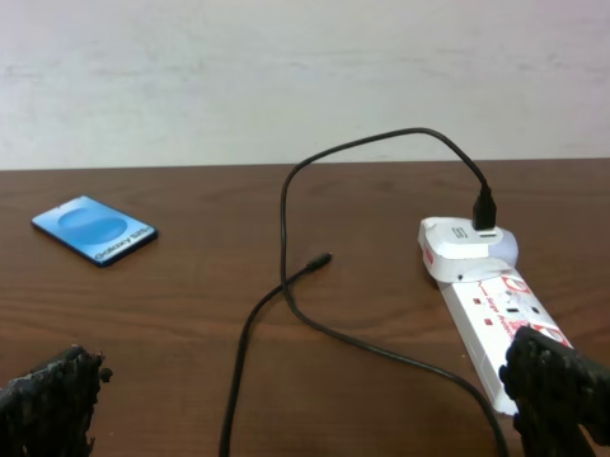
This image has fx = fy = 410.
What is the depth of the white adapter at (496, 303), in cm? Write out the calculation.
True span ≈ 6.6 cm
Endpoints: (455, 323), (529, 288)
Span in the image = sqrt((529 - 455)^2 + (323 - 288)^2) = 82 px
Depth = focal length * true span / span in the image = 410 * 6.6 / 82 = 33.0 cm
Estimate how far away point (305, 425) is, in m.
0.26
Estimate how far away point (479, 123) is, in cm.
57.1
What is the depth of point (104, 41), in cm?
53.3
